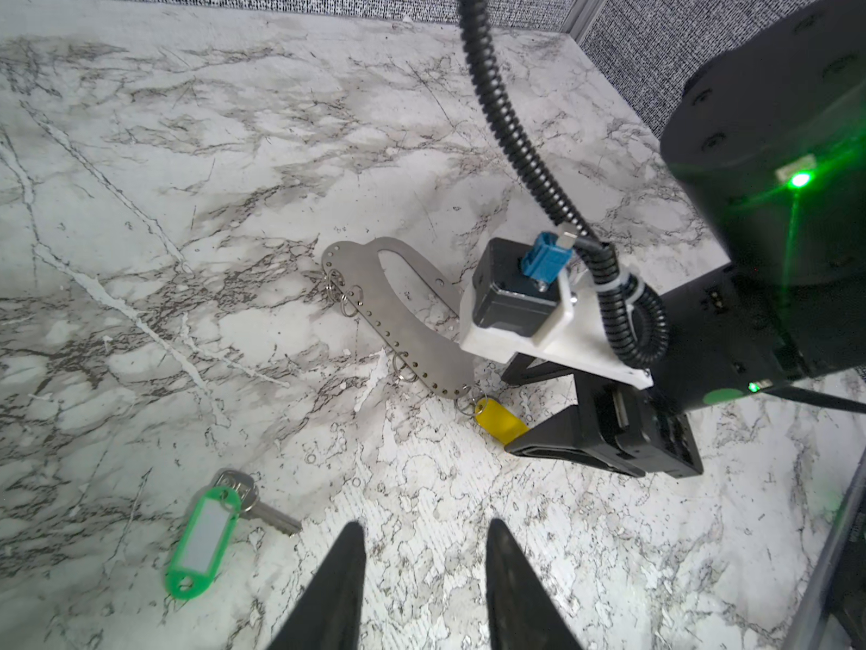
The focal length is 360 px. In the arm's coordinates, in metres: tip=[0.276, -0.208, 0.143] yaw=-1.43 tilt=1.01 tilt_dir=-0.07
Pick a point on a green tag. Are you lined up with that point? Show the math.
Green tag: pixel (205, 531)
Going straight down, the gripper lands at: (339, 548)
Gap right in the picture ~ -0.071 m
Gap up in the picture ~ 0.007 m
Picture right, in the arm's axes = (cos(yaw), sin(yaw)) = (cos(-1.43), sin(-1.43)) = (0.140, -0.990)
Picture up, in the arm's axes = (-sin(yaw), cos(yaw)) = (0.990, 0.140)
Move = gap right * picture right + gap up * picture up = -0.071 * (0.140, -0.990) + 0.007 * (0.990, 0.140) = (-0.003, 0.071) m
New position = tip + move = (0.276, -0.208) + (-0.003, 0.071) = (0.273, -0.137) m
Distance to move = sqrt((-0.003)**2 + 0.071**2) = 0.071 m
Lined up (within 0.02 m)? 0.071 >= 0.02, so no
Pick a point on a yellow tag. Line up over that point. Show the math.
Yellow tag: pixel (500, 418)
Going straight down, the gripper lands at: (339, 548)
Gap right in the picture ~ 0.105 m
Gap up in the picture ~ 0.077 m
Picture right, in the arm's axes = (cos(yaw), sin(yaw)) = (cos(-1.43), sin(-1.43)) = (0.140, -0.990)
Picture up, in the arm's axes = (-sin(yaw), cos(yaw)) = (0.990, 0.140)
Move = gap right * picture right + gap up * picture up = 0.105 * (0.140, -0.990) + 0.077 * (0.990, 0.140) = (0.091, -0.093) m
New position = tip + move = (0.276, -0.208) + (0.091, -0.093) = (0.367, -0.301) m
Distance to move = sqrt(0.091**2 + (-0.093)**2) = 0.130 m
Lined up to begin with (within 0.02 m)? 0.130 >= 0.02, so no
